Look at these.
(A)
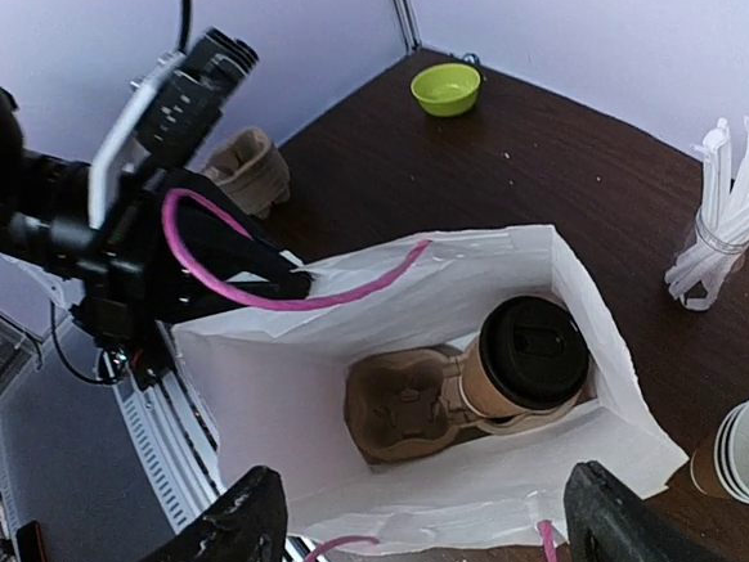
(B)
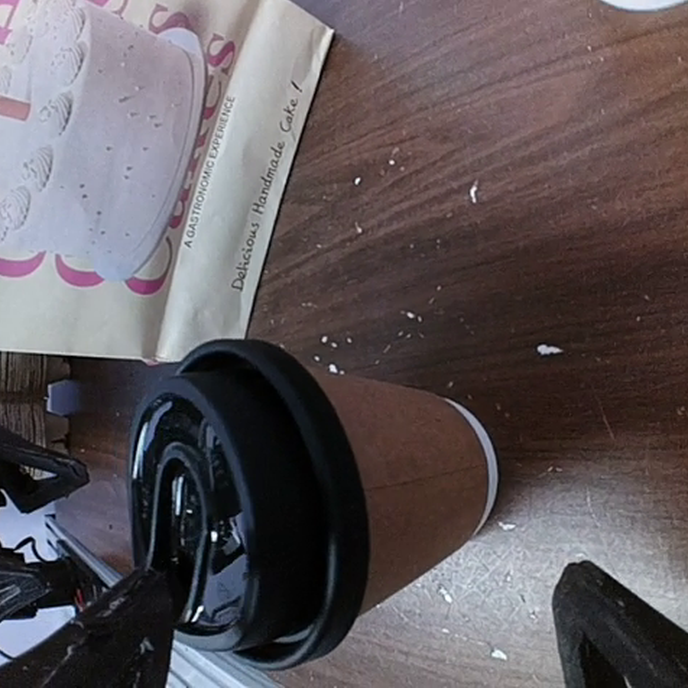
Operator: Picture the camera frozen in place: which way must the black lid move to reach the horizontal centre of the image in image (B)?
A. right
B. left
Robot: A. right
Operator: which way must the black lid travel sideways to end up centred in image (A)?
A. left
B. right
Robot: A. left
